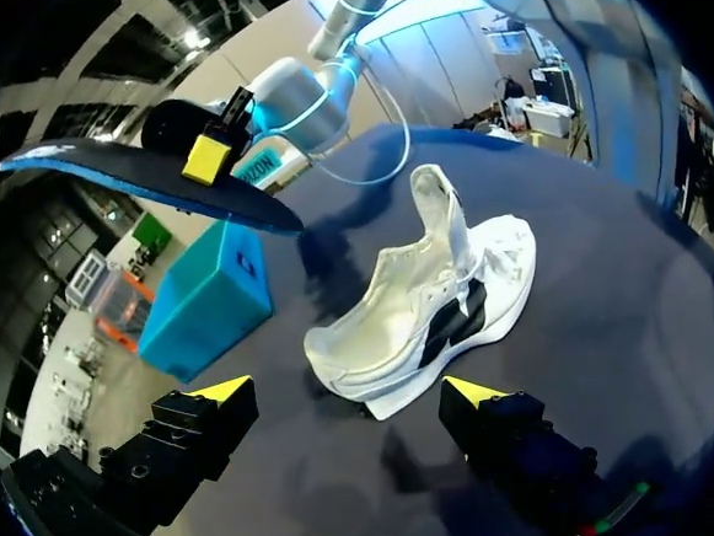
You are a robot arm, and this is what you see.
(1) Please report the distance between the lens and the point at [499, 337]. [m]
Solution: Approx. 0.235 meters
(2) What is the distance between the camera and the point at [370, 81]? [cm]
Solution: Approx. 176.4 centimeters
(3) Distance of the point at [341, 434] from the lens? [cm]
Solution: Approx. 25.4 centimeters
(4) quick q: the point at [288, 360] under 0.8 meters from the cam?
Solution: Yes
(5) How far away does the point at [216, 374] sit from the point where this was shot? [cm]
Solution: Approx. 43.3 centimeters
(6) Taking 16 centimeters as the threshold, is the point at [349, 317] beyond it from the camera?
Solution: Yes
